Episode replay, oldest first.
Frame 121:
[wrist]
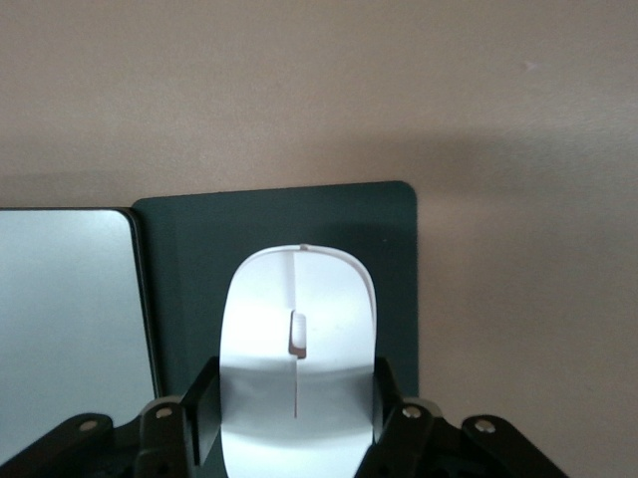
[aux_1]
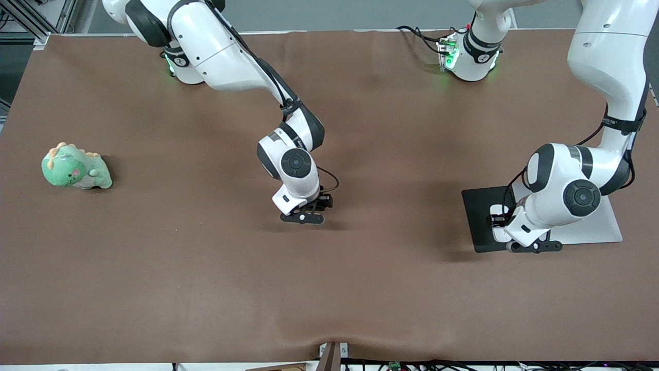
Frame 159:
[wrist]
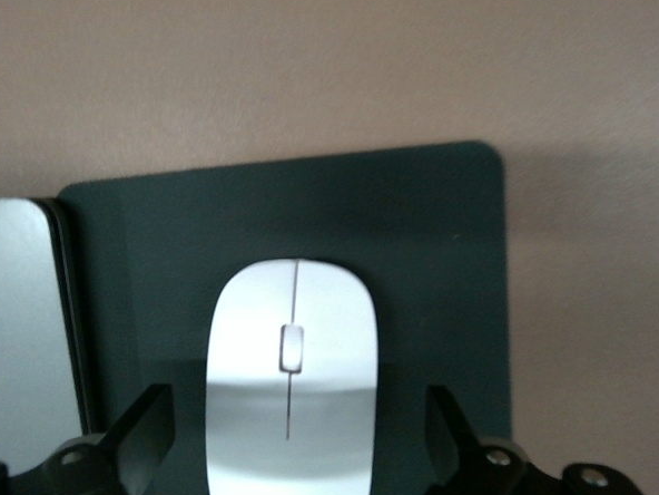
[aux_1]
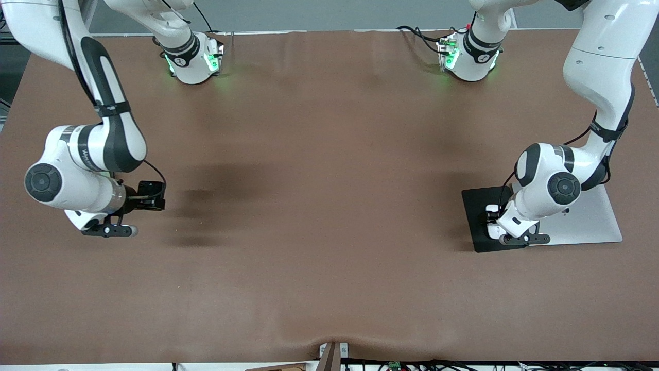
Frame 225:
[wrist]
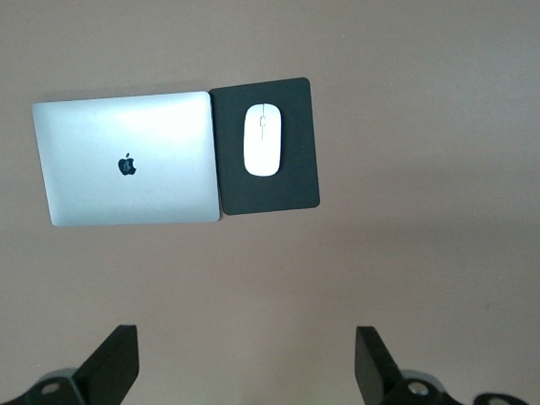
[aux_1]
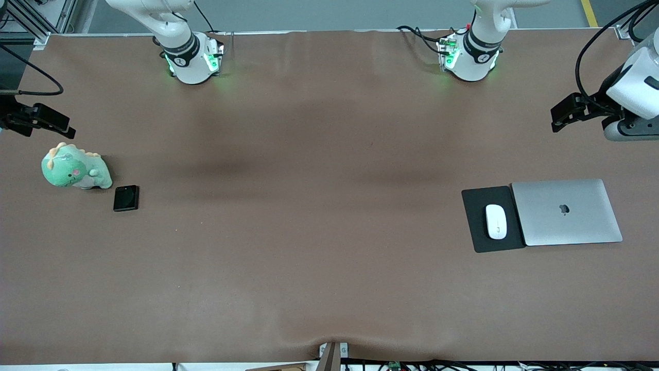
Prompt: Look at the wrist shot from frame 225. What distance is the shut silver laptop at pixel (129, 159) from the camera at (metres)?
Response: 0.612 m.

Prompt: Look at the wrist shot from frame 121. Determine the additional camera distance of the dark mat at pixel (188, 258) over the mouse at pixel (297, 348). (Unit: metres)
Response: 0.084 m behind.

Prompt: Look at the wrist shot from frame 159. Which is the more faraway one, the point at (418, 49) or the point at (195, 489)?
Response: It would be the point at (195, 489).

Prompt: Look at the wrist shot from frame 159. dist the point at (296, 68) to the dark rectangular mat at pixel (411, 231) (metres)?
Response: Around 0.069 m, point to point.

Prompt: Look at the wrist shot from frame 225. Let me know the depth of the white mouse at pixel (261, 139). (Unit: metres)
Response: Close to 0.582 m.

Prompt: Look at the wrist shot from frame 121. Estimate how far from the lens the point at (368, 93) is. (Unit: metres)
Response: Maybe 0.200 m.

